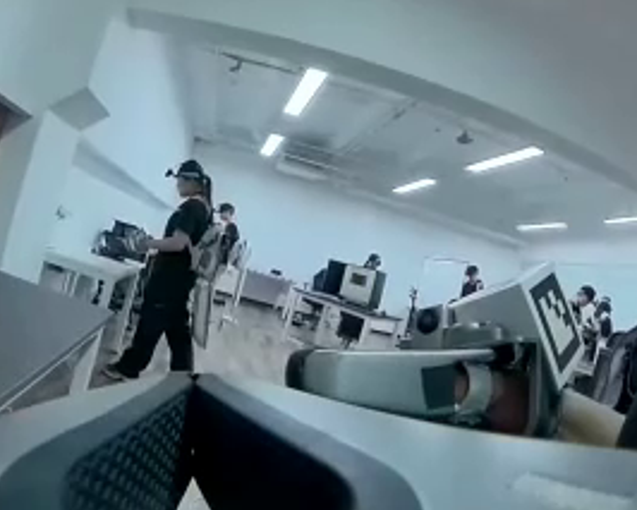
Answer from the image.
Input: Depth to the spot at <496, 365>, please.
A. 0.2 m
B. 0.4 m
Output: A
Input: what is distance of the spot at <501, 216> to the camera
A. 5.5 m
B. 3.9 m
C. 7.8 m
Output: A
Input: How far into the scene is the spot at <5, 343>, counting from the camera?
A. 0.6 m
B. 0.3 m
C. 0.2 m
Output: A
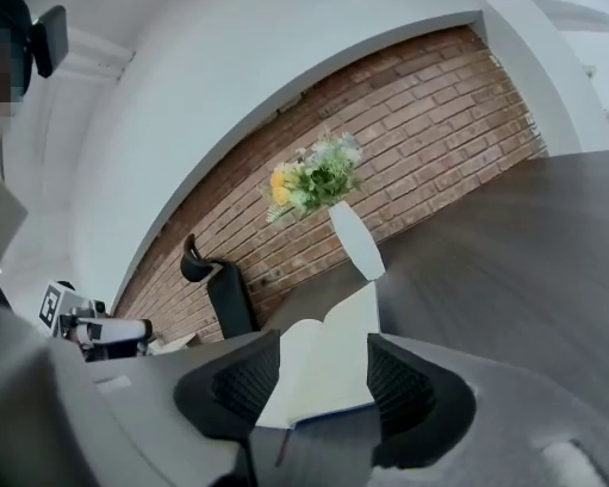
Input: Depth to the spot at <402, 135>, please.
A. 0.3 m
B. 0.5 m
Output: B
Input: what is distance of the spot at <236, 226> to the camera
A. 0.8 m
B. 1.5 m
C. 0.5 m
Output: A
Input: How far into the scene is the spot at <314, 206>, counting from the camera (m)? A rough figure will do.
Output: 0.4 m
